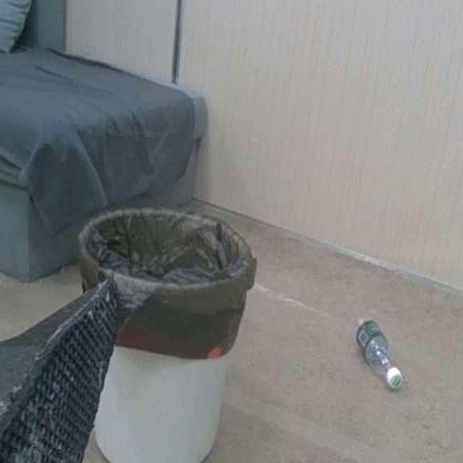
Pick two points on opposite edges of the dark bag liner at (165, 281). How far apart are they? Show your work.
Physical span ≈ 22.4 cm
Edge pixels: (80, 267), (245, 295)
Apparent span = √((245 − 80)² + (295 − 267)²) = 167 px
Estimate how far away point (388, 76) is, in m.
1.577
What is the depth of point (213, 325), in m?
0.743
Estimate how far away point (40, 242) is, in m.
1.189
